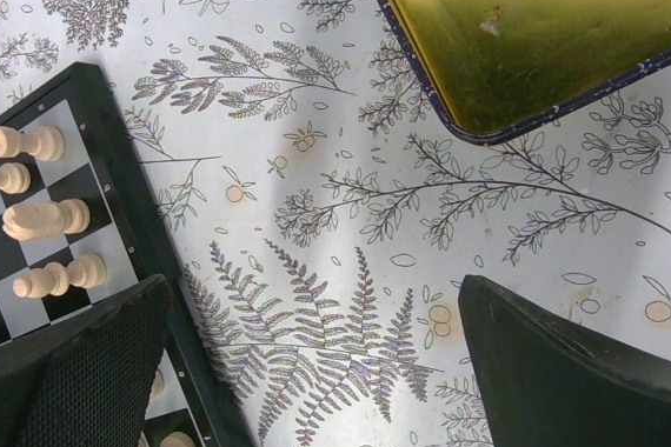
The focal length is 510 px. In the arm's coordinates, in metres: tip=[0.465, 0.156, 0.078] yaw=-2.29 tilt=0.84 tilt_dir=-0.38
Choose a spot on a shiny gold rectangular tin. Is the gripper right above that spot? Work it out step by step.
Shiny gold rectangular tin: pixel (533, 15)
Going straight down, the gripper lands at: (377, 251)
Gap right in the image ≈ 0.059 m
Gap up in the image ≈ 0.090 m
Image right, in the arm's axes = (cos(yaw), sin(yaw)) = (cos(-2.29), sin(-2.29)) = (-0.659, -0.752)
Image up, in the arm's axes = (-sin(yaw), cos(yaw)) = (0.752, -0.659)
Move = gap right × image right + gap up × image up = 0.059 × (-0.659, -0.752) + 0.090 × (0.752, -0.659) = (0.029, -0.104) m
Goal = tip + move = (0.465, 0.156) + (0.029, -0.104) = (0.494, 0.052) m
Length of the move = √(0.029² + (-0.104)²) = 0.108 m
Lined up (within 0.02 m)? 0.108 ≥ 0.02, so no
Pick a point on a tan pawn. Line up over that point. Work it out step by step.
Tan pawn: pixel (7, 141)
Going straight down, the gripper lands at: (377, 251)
Gap right in the image ≈ -0.152 m
Gap up in the image ≈ 0.049 m
Image right, in the arm's axes = (cos(yaw), sin(yaw)) = (cos(-2.29), sin(-2.29)) = (-0.659, -0.752)
Image up, in the arm's axes = (-sin(yaw), cos(yaw)) = (0.752, -0.659)
Move = gap right × image right + gap up × image up = -0.152 × (-0.659, -0.752) + 0.049 × (0.752, -0.659) = (0.137, 0.082) m
Goal = tip + move = (0.465, 0.156) + (0.137, 0.082) = (0.602, 0.238) m
Length of the move = √(0.137² + 0.082²) = 0.160 m
Lined up before the move (within 0.02 m)? 0.160 ≥ 0.02, so no
